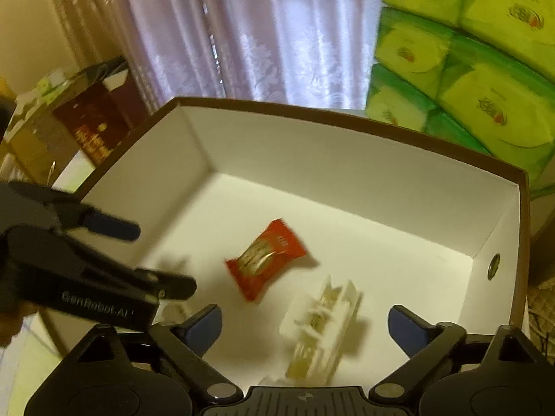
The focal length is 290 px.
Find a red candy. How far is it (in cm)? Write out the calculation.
Pixel: (265, 260)
Edges: (237, 283), (294, 233)
Size in the image = √((294 − 237)² + (283 − 233)²) = 76 px
True size ≈ 6.6 cm
Distance = focal length × true size / size in the image = 290 × 6.6 / 76 = 25.2 cm
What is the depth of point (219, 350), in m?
0.221
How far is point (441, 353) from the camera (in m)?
0.070
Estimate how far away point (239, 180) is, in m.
0.325
